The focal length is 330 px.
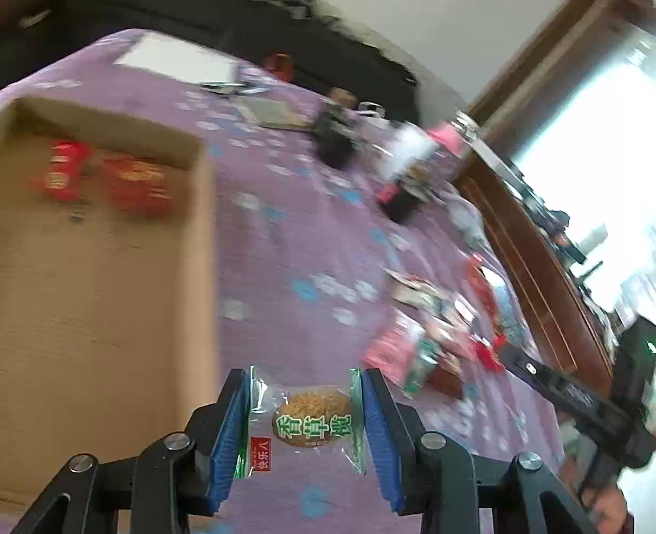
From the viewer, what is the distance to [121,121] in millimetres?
235

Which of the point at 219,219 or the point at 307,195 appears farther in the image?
the point at 307,195

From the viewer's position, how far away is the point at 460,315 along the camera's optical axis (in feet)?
1.342

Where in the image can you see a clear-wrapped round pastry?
(313, 418)

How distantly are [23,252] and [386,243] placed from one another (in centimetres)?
38.5

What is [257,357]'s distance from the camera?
8.64 inches

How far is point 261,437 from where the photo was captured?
0.335ft

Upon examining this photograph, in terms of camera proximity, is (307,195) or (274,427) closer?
(274,427)

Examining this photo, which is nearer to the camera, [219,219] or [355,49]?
[219,219]

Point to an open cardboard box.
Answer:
[207,239]

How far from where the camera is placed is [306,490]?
174 millimetres

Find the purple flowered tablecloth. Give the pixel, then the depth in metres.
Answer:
(299,239), 0.327 metres

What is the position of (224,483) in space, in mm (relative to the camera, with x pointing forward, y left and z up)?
(67, 25, -53)

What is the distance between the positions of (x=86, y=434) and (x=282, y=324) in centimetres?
16.2

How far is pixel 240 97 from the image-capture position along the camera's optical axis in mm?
461

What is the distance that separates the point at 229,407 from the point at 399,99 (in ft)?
5.727

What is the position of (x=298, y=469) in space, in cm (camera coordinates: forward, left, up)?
(18.2, 1.7, -12.6)

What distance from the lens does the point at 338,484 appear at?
0.189m

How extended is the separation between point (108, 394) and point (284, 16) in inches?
61.40

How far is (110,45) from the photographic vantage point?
0.372m
